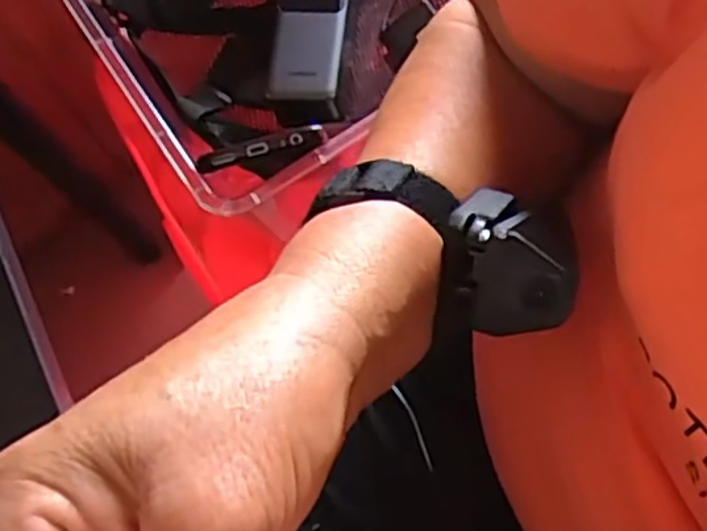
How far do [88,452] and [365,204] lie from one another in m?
0.110

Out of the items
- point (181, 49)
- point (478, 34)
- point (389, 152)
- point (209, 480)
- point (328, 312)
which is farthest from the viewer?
point (181, 49)

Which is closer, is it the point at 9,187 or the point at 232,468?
the point at 232,468

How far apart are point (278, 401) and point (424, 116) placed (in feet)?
0.464

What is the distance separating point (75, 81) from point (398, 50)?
17.49 inches

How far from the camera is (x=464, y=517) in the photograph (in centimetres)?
47.9

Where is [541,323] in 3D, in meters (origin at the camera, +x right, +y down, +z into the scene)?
(0.056, 0.017, 0.237)

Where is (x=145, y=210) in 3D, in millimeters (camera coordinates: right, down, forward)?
(-269, -74, 1077)

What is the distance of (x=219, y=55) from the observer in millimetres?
654

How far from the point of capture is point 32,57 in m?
0.831

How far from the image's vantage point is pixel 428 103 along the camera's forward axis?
0.992 ft

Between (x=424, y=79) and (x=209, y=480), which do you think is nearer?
(x=209, y=480)

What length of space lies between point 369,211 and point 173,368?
8.3 cm

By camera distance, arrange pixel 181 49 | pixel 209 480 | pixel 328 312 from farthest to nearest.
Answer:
pixel 181 49
pixel 328 312
pixel 209 480

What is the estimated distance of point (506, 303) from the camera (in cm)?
24.1

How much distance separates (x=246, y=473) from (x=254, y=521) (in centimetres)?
1.0

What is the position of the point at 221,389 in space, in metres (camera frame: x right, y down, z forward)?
(-0.030, 0.028, 0.194)

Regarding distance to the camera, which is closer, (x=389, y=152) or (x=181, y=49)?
(x=389, y=152)

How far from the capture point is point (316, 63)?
588 millimetres

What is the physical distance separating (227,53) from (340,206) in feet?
1.424

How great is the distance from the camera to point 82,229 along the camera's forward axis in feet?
3.739

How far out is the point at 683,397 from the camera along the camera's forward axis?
0.215 meters

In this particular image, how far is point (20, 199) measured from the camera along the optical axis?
108.9 centimetres
